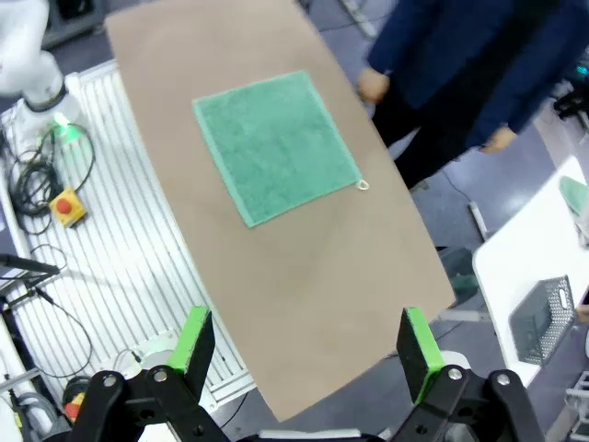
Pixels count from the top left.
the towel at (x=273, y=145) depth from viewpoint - 0.80 m
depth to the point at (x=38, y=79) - 0.53 m
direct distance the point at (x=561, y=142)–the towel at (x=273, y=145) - 3.94 m
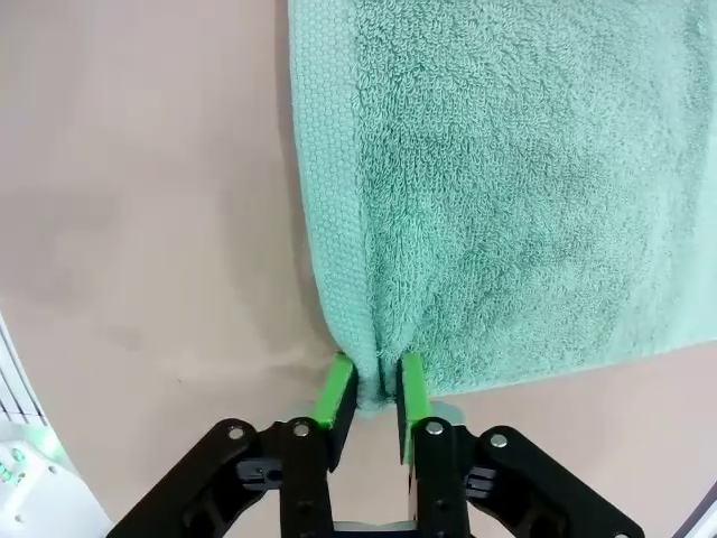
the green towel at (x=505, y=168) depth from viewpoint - 0.13 m
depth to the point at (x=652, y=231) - 0.14 m
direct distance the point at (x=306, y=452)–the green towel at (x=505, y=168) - 0.11 m
